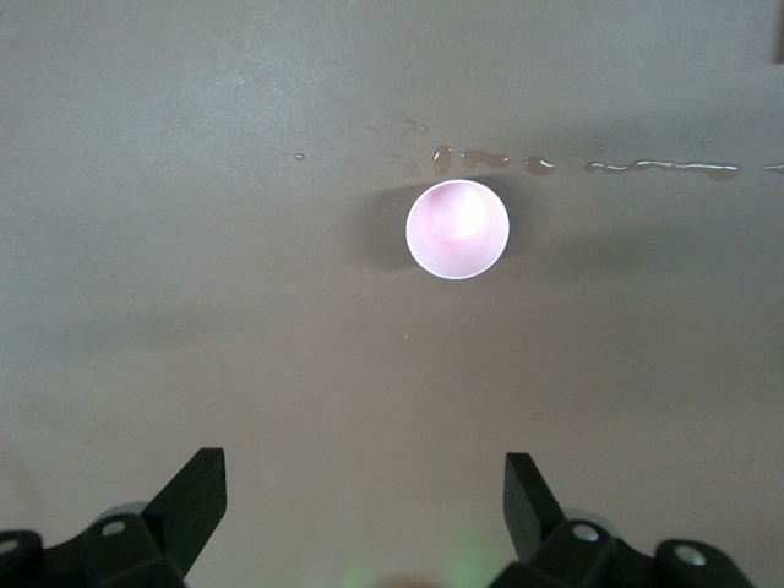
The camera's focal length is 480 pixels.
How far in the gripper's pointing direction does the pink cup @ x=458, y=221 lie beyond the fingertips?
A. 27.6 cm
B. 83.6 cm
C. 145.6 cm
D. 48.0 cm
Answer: A
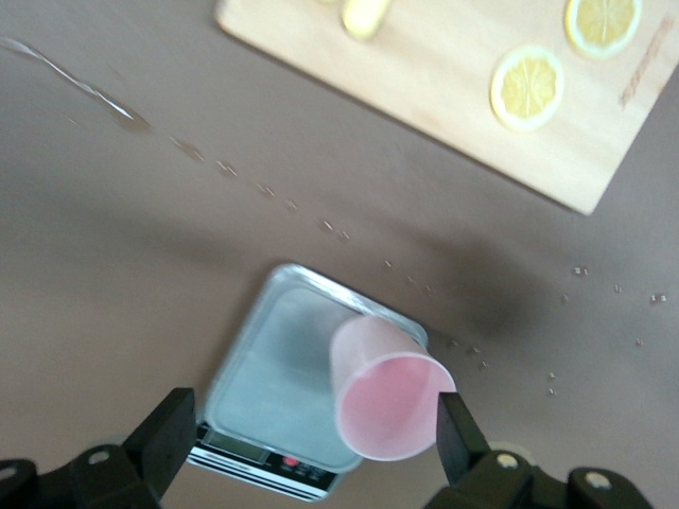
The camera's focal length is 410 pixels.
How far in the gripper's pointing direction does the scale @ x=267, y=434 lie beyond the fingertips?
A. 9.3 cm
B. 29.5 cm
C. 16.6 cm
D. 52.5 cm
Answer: C
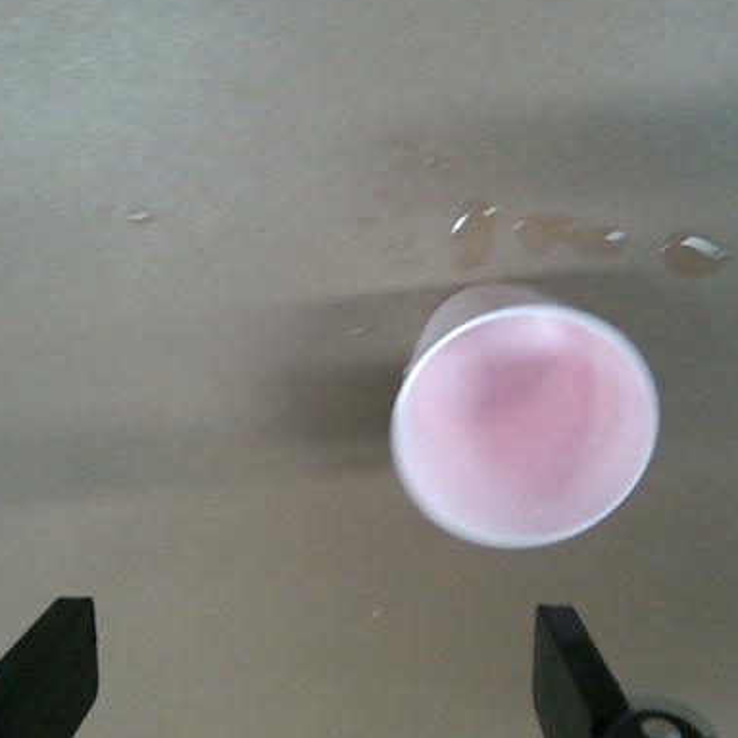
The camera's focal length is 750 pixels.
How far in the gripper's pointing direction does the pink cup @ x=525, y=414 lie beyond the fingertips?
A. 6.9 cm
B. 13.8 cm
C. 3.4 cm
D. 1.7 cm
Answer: B
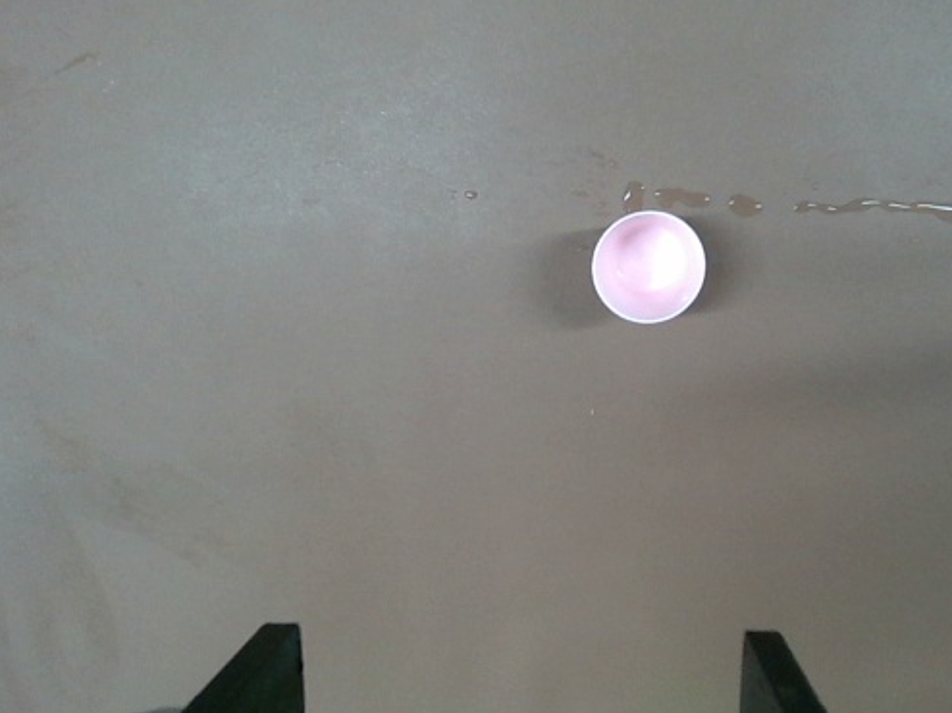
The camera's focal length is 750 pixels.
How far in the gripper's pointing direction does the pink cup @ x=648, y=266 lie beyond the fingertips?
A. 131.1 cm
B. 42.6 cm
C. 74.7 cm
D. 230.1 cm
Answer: B
